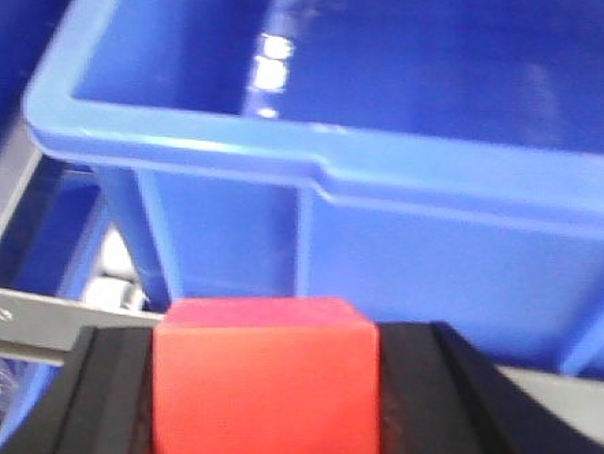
Q1. how much further back is the spot at (291, 79) compared to the cube at (264, 430)
Give it in inches. Leave out the unit.
A1. 16.1

Q2. how much further back is the spot at (443, 90) compared to the spot at (11, 151)
Give it in inches. Leave out the unit.
A2. 2.9

Q3. how much further back is the spot at (200, 59) compared to the spot at (366, 404)
Give it in inches. Leave out the unit.
A3. 13.6

Q4. how much further back is the spot at (69, 330) compared to the spot at (92, 364)
Give it in inches. Leave out the unit.
A4. 11.5

Q5. How far is it from the spot at (69, 330) over to the cube at (264, 430) in inches? Leave out the unit.
A5. 12.6

